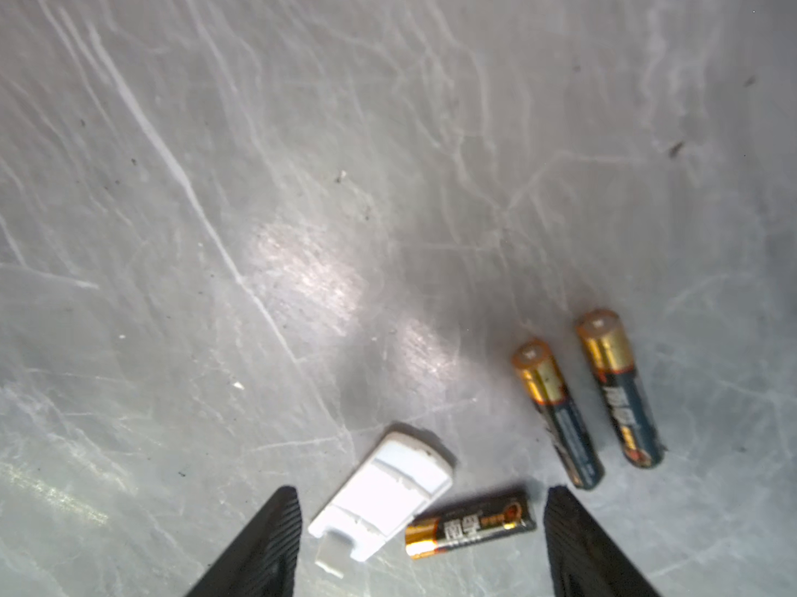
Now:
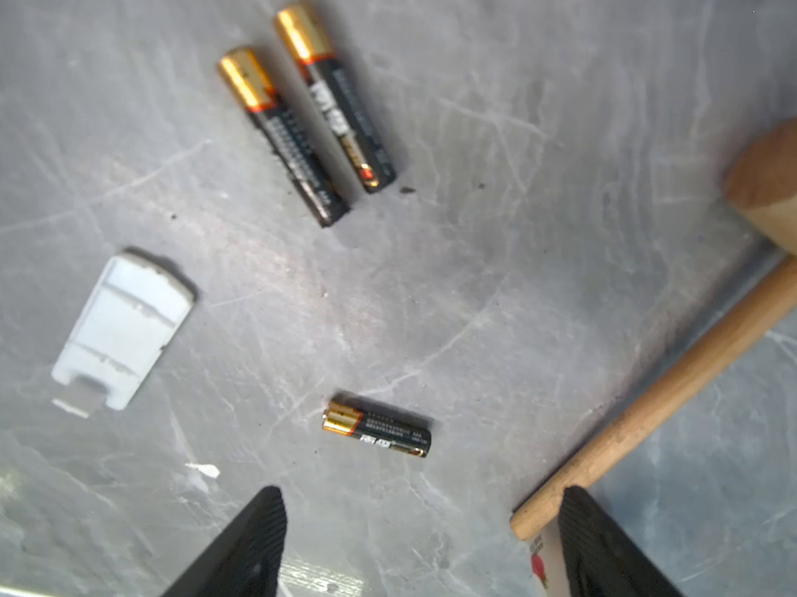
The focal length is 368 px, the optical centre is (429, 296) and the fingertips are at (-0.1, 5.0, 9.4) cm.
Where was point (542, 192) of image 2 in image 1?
out of view
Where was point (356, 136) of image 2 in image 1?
[640, 428]
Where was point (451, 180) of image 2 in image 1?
[709, 443]
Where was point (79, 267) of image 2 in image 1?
[326, 475]
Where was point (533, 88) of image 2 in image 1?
out of view
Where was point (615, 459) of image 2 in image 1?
out of view
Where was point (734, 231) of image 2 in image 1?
out of view
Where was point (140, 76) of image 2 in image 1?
[428, 349]
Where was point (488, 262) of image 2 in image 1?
[729, 511]
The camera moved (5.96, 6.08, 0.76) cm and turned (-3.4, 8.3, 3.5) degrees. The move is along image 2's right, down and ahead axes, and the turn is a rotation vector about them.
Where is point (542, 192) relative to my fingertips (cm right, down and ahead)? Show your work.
Same point in image 1: out of view, so can't triangulate
Depth by eye ≈ 11.4 cm
Right of the camera ≈ 3.5 cm
Down from the camera ≈ -3.0 cm
From the fingertips = (right, down, depth) − fingertips = (3.5, -3.0, 11.4) − (-0.1, 5.0, 9.4) = (3.6, -8.0, 2.0) cm
Between the fingers? no
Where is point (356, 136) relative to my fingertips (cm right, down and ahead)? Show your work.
Same point in image 1: (640, 428)
Lens distortion: small
With the camera's turn undone = (640, 428) rotated by (3.4, -8.3, -3.5) degrees = (577, 385)
Parallax in y = 385 − 136 = 249 px
Pixels from centre = 385 − 296 = 89 px
Depth = (focal length × move down − pixels from centre × move ahead) ÷ parallax = (368 × 6.08 − 89 × 0.76) ÷ 249 = (2237.44 − 67.64) ÷ 249 = 2169.8 ÷ 249 = 8.7 cm
Right of the camera ≈ -1.7 cm
Down from the camera ≈ -3.6 cm
From the fingertips = (right, down, depth) − fingertips = (-1.7, -3.6, 8.7) − (-0.1, 5.0, 9.4) = (-1.6, -8.6, -0.7) cm
Between the fingers? no
